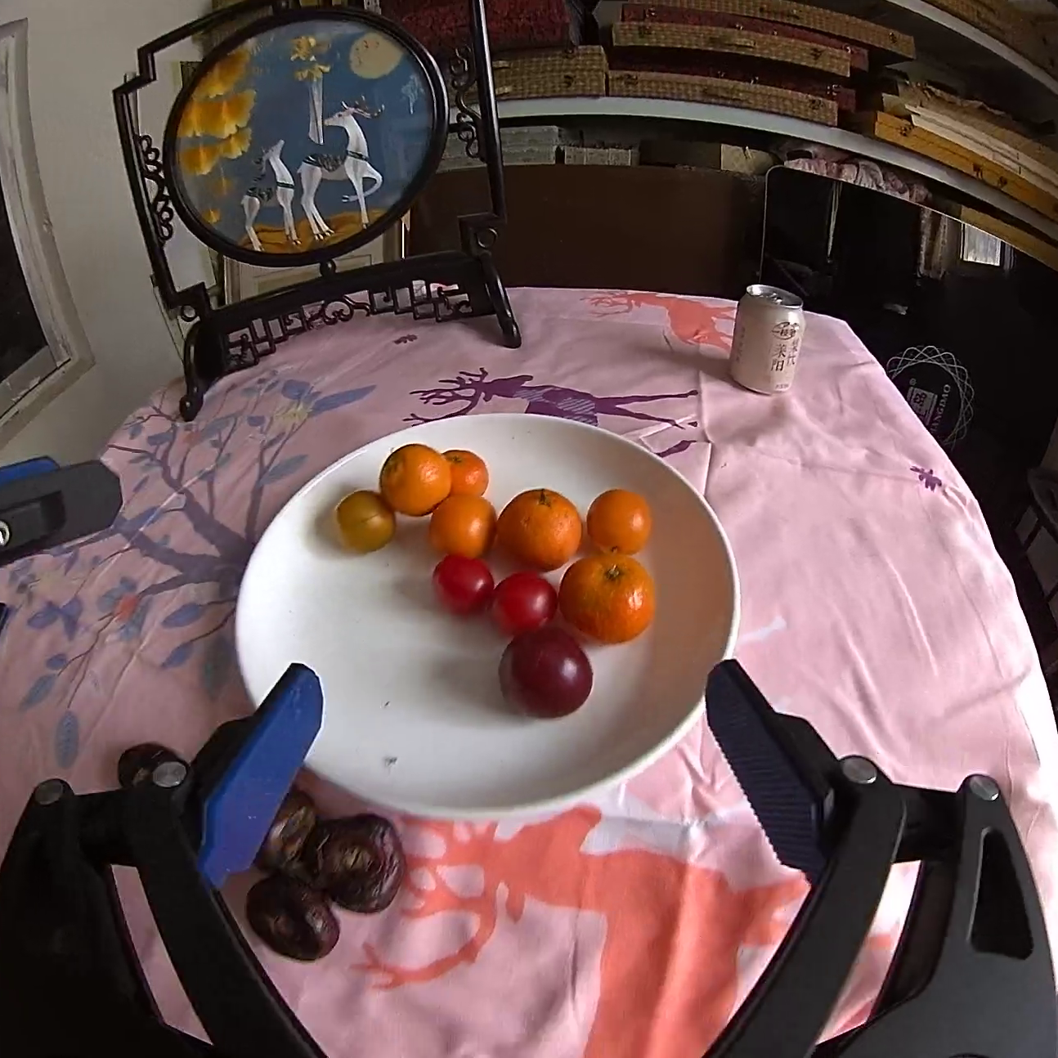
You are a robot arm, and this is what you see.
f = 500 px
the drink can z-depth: 37.0 centimeters
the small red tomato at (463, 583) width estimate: 3.1 centimeters
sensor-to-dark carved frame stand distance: 53.3 centimeters
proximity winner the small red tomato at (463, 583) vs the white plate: the white plate
